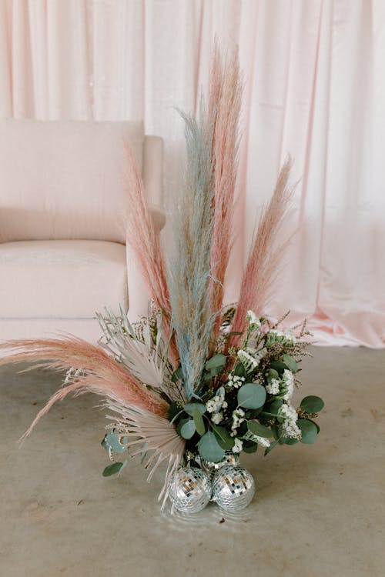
If you stretched a string from the dried grass frond located at [194, 254] straight to the mirrored disco ball located at [232, 488], how long would it be? Round it.
Answer:
0.6 meters
The tall feathery plume located at [222, 169] — real length? Round it.
Answer:
0.6 meters
Could you tell me the width of the mirrored disco ball located at [232, 488]? Round it.
Answer:
0.1 meters
How long is the dried grass frond located at [194, 254] from one end to the other? Round it.
Answer:
0.6 meters
Could a parallel gripper set to 0.1 meters close around the dried grass frond located at [194, 254]?
Answer:
yes
If I drew a straight line from the white flower located at [289, 421] to the tall feathery plume located at [222, 169], how long would it be? Round it.
Answer:
0.6 meters
